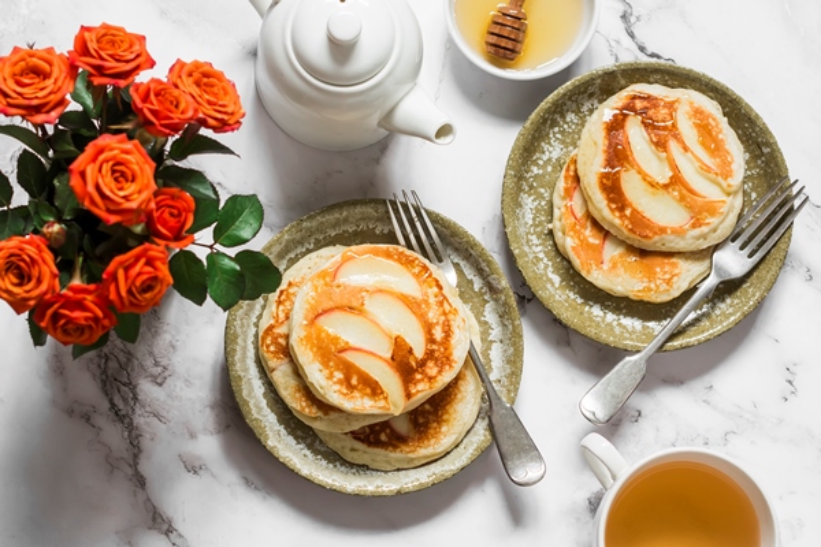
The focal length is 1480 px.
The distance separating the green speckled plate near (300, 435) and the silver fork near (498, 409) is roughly 12.1 centimeters.
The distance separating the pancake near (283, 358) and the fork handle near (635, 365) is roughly 21.6 centimeters.
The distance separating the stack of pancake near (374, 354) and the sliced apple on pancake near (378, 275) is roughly 4.8 centimeters.
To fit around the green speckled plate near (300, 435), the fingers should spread 17.9 centimeters.
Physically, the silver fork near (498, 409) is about 19.3 centimeters in length.
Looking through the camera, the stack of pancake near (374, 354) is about 84.8 centimeters away.
